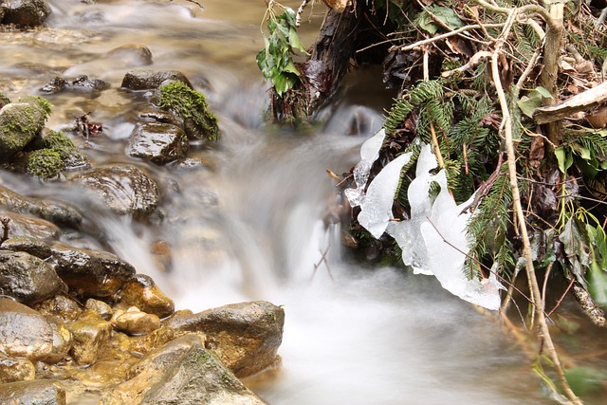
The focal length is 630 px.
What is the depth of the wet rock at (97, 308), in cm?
353.3
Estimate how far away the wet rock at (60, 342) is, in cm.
304.9
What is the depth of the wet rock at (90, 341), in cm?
314.6
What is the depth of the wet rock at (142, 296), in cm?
367.6
